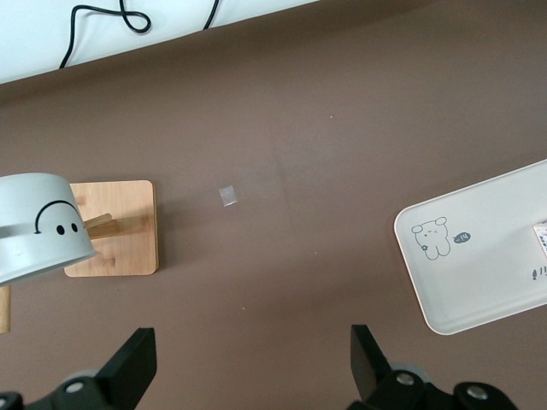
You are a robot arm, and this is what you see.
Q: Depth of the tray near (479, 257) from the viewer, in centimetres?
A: 53.8 centimetres
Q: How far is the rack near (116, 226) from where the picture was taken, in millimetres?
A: 556 millimetres
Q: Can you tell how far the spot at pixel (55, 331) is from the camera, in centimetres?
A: 57.2 centimetres
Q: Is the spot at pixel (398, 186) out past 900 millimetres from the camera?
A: no
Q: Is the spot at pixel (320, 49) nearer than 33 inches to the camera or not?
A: yes
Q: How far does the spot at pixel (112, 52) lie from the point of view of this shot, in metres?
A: 0.578 metres
